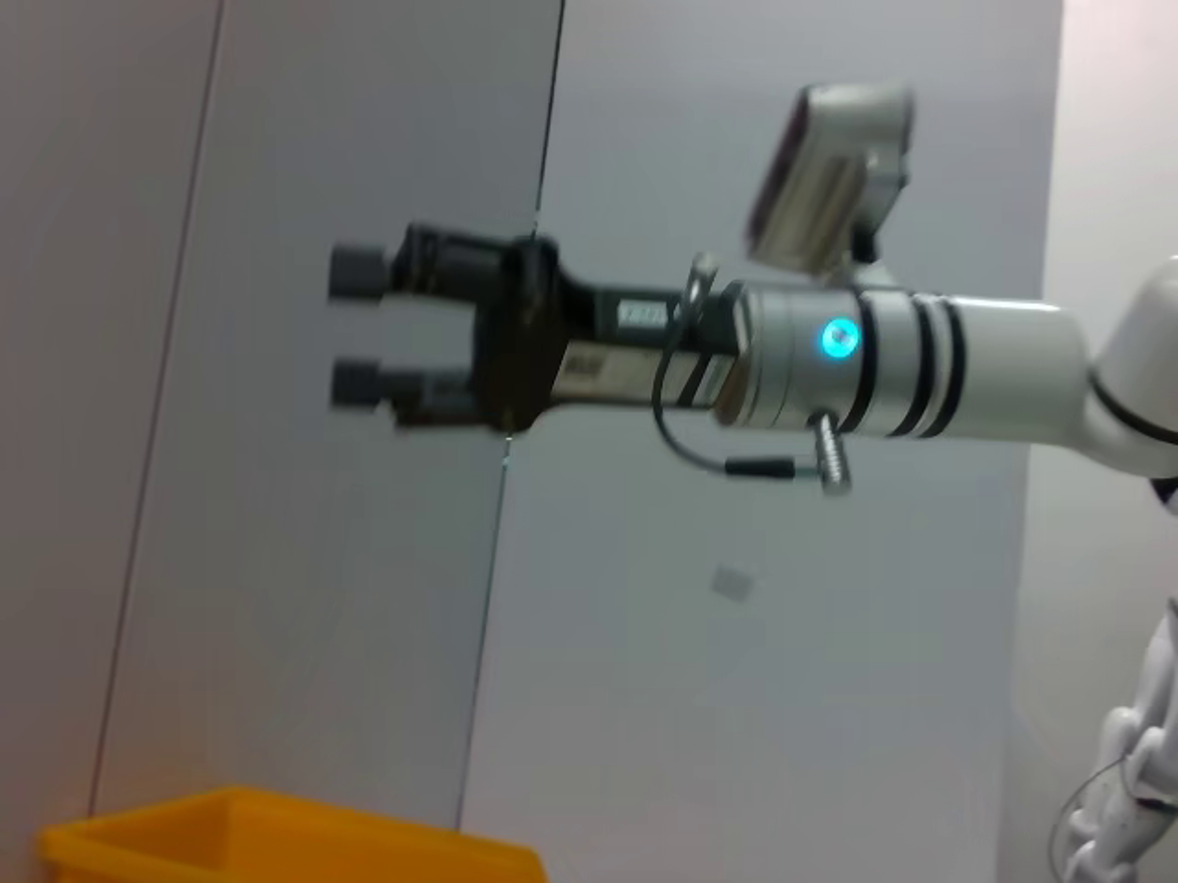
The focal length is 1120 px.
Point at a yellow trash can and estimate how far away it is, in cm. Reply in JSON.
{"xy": [277, 843], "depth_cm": 60.5}
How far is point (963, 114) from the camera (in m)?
0.866
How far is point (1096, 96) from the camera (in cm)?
243.5
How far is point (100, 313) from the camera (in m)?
0.516
